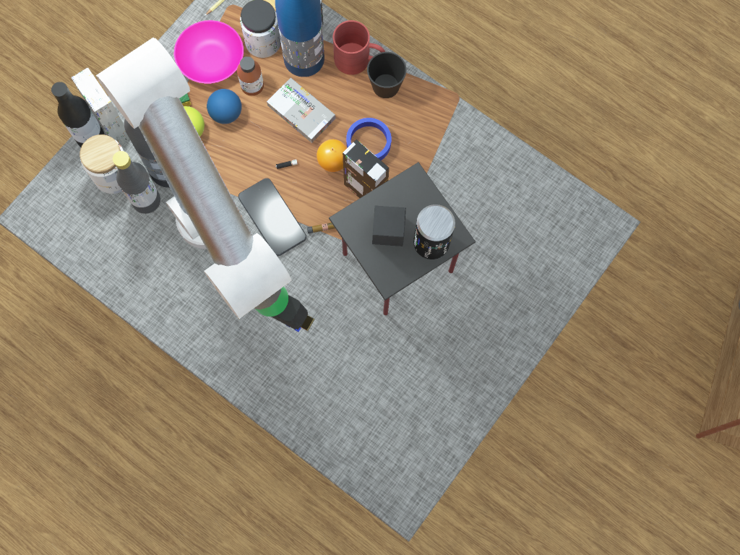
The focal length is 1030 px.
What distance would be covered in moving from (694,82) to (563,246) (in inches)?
41.38

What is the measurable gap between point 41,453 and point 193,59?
1.095 meters

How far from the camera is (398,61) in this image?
2.140m

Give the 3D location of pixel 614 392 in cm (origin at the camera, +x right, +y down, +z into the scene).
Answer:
(63.3, 29.8, 265.2)

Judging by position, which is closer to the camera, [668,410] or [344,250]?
[344,250]

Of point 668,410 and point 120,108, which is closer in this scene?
point 120,108

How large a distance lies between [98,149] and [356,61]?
55.8 centimetres

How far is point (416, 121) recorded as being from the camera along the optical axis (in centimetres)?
217.3

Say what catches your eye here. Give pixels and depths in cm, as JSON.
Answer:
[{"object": "cup", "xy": [386, 74], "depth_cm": 219.5}, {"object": "can", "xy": [433, 231], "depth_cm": 175.1}]

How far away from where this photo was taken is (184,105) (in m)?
2.170

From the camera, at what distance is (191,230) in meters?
1.982

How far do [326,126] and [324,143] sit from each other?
72mm

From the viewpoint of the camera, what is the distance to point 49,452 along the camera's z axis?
2601 mm

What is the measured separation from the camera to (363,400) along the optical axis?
201.9 centimetres

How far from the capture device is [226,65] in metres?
2.199

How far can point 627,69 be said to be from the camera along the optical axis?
2.892m

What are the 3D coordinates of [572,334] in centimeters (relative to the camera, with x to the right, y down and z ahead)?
(53.2, 15.1, 269.1)
